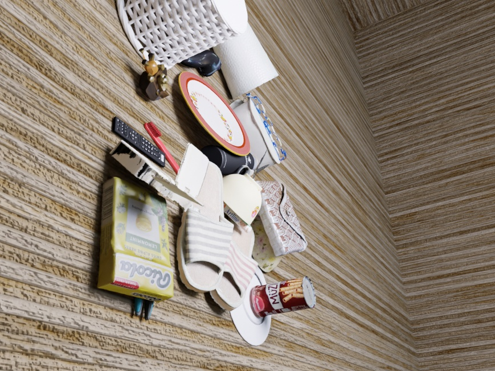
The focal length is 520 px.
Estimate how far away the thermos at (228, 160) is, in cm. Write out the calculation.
Edge pixels: (201, 151), (254, 163)
True span parallel to the image plane ~ 12.5 cm
Span in the image = sqrt((254 - 201)**2 + (163 - 151)**2) = 54 px
Depth = focal length * true span / span in the image = 520 * 12.5 / 54 = 120.4 cm
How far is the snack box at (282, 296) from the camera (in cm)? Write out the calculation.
Edge pixels: (250, 303), (314, 291)
True span parallel to the image plane ~ 14.1 cm
Span in the image = sqrt((314 - 250)**2 + (303 - 291)**2) = 65 px
Depth = focal length * true span / span in the image = 520 * 14.1 / 65 = 112.8 cm
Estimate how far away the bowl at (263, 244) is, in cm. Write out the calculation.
Edge pixels: (251, 224), (275, 267)
True span parallel to the image plane ~ 11.9 cm
Span in the image = sqrt((275 - 251)**2 + (267 - 224)**2) = 49 px
Depth = focal length * true span / span in the image = 520 * 11.9 / 49 = 126.3 cm
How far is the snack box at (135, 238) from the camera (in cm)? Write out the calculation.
Edge pixels: (140, 187), (134, 297)
True span parallel to the image plane ~ 17.0 cm
Span in the image = sqrt((140 - 134)**2 + (297 - 187)**2) = 110 px
Depth = focal length * true span / span in the image = 520 * 17.0 / 110 = 80.4 cm
